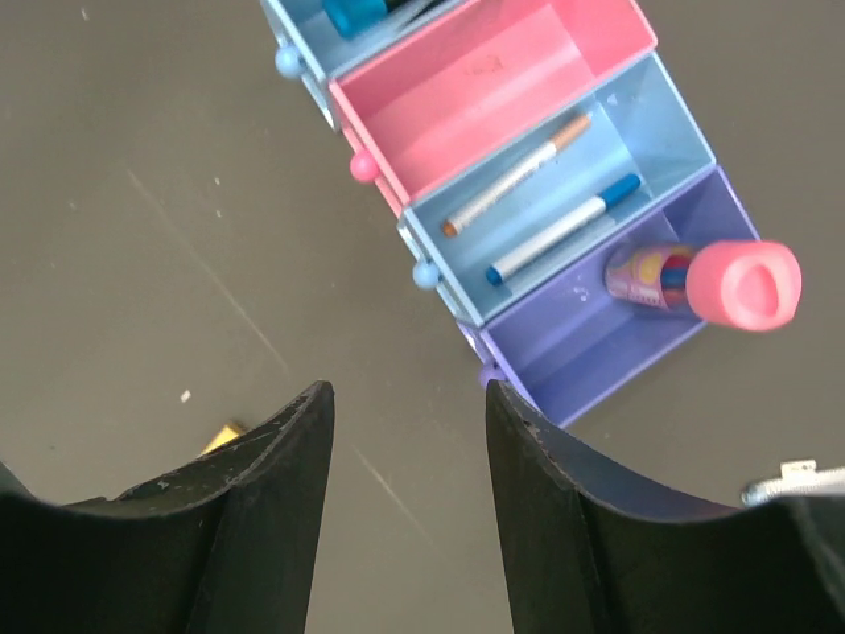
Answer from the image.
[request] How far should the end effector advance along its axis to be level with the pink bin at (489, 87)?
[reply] 0.261 m
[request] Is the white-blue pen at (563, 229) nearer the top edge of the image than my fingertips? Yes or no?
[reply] yes
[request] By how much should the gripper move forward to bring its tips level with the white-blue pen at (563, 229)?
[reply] 0.189 m
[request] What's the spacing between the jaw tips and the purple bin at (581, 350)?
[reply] 0.242 m
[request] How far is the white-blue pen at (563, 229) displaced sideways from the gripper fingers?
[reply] right by 0.098 m
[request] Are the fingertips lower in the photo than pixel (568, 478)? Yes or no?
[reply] no
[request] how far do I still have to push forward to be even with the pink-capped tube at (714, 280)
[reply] 0.090 m
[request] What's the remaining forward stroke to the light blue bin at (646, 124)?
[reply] 0.223 m
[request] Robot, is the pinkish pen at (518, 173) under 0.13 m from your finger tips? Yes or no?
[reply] no
